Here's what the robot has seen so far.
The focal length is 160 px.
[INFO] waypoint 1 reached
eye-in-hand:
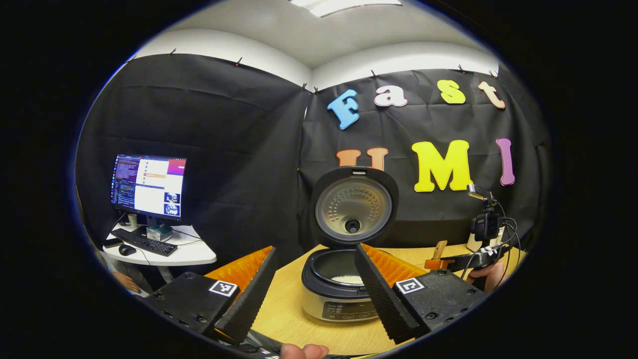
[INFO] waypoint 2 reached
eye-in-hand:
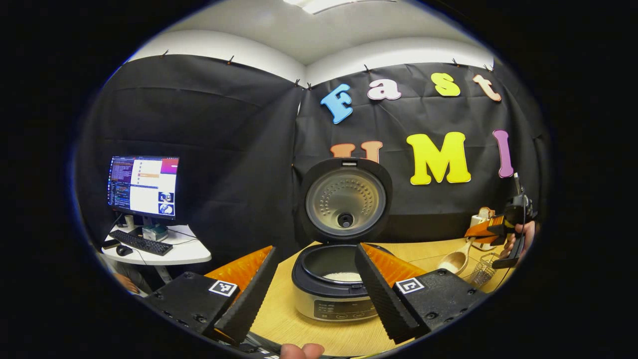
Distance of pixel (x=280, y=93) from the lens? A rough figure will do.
1.00 m

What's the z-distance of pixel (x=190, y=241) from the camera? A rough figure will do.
0.45 m

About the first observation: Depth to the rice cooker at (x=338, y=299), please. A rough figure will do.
0.18 m

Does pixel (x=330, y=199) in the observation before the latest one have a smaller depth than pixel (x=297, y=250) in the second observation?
Yes

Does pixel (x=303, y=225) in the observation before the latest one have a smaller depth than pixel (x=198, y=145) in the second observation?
No

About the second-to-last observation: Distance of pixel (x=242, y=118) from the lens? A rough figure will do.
0.80 m

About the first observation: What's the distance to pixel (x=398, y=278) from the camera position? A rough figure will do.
0.08 m

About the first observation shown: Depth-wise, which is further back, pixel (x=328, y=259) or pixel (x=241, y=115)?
Pixel (x=241, y=115)

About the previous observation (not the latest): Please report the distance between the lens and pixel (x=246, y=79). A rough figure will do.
0.77 m

